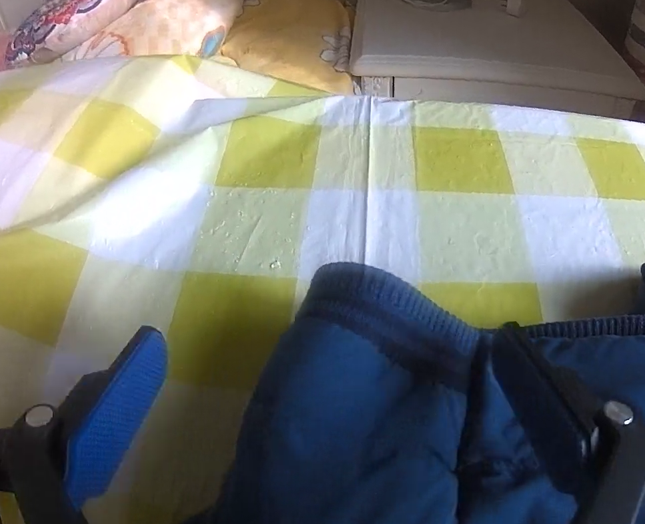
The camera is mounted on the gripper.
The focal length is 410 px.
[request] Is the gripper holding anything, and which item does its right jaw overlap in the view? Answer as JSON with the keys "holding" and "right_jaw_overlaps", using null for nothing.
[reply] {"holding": null, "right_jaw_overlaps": "blue padded garment"}
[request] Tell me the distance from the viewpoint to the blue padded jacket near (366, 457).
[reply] The range from the camera to the blue padded jacket near (366, 457) is 10.4 centimeters.
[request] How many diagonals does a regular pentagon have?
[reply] A regular pentagon has five diagonals.
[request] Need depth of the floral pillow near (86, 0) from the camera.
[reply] The depth at the floral pillow near (86, 0) is 51.4 centimeters.
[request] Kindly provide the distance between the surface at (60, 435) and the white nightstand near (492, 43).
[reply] The surface at (60, 435) and the white nightstand near (492, 43) sit about 72.6 centimeters from each other.
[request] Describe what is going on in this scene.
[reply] A blue padded garment with ribbed edging lies on a shiny yellow, green and white checked cover, with the two open jaws of a gripper in front. Behind the cover are some patterned pillows and a white piece of furniture.
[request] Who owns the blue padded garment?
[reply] Can't tell from the photo.
